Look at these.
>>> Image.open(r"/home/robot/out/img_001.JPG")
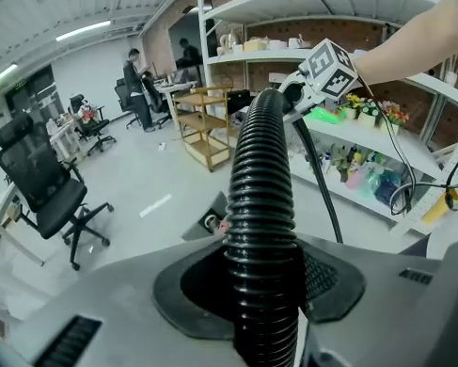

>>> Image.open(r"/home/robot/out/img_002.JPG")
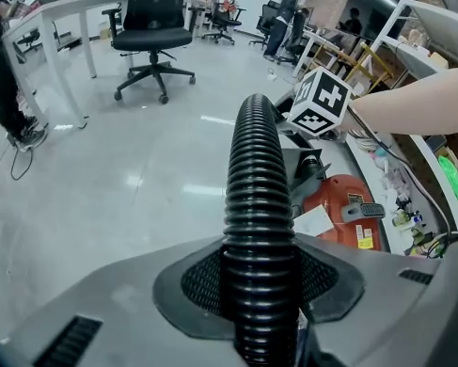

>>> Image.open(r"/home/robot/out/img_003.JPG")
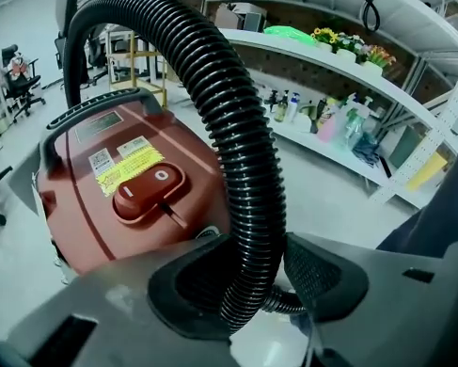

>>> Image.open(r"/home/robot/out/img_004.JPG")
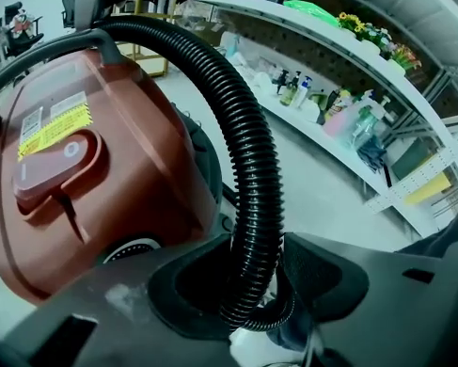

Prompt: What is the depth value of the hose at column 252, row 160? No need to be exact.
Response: Measured from the camera, the hose at column 252, row 160 is 8 centimetres away.

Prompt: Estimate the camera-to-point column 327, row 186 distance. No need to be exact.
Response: Along the camera's viewing axis, point column 327, row 186 is 68 centimetres out.

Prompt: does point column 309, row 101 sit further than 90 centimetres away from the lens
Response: No.

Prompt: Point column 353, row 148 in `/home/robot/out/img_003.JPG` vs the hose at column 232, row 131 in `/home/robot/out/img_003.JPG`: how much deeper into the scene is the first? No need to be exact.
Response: Along the optical axis, point column 353, row 148 in `/home/robot/out/img_003.JPG` is offset behind the hose at column 232, row 131 in `/home/robot/out/img_003.JPG` by 55 centimetres.

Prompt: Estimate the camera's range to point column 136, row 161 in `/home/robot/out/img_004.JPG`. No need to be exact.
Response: The distance between the lens and point column 136, row 161 in `/home/robot/out/img_004.JPG` is 8 centimetres.

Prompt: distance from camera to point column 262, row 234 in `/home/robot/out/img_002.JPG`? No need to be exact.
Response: The range from the camera to point column 262, row 234 in `/home/robot/out/img_002.JPG` is 8 centimetres.

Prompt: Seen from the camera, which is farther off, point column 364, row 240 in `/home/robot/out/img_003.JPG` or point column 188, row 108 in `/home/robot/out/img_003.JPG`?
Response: Of point column 364, row 240 in `/home/robot/out/img_003.JPG` and point column 188, row 108 in `/home/robot/out/img_003.JPG`, the one sitting further away is point column 188, row 108 in `/home/robot/out/img_003.JPG`.

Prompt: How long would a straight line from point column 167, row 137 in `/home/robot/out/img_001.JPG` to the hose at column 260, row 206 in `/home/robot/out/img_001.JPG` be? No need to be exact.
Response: Point column 167, row 137 in `/home/robot/out/img_001.JPG` and the hose at column 260, row 206 in `/home/robot/out/img_001.JPG` sit about 254 centimetres from each other.

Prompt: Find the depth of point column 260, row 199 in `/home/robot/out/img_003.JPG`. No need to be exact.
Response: Point column 260, row 199 in `/home/robot/out/img_003.JPG` has a depth from the camera of 7 centimetres.

